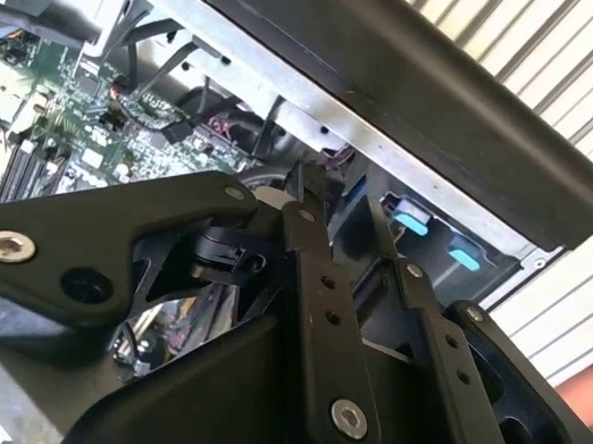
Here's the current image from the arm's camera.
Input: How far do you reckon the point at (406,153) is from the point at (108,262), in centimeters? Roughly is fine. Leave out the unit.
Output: 12
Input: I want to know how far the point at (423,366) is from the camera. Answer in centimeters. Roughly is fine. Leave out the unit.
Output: 9
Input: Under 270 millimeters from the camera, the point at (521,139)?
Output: Yes
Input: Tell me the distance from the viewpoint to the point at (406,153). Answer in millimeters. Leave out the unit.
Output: 169
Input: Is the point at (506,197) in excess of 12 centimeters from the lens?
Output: Yes
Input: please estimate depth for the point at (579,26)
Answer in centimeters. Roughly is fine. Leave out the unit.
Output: 29
